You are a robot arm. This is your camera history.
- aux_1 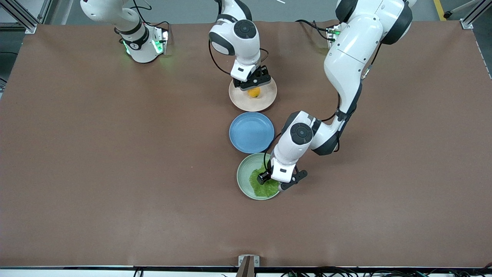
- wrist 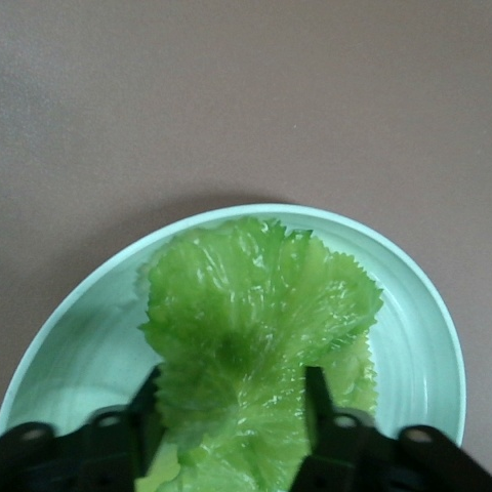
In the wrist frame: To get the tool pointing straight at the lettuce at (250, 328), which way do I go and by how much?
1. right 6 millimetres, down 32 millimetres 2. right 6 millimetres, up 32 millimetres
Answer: 2
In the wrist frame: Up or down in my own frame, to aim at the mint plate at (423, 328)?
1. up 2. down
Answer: 1
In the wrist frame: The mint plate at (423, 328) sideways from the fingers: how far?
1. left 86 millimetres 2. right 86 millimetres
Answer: 2
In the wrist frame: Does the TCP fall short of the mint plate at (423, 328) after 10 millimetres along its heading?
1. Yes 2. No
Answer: 1
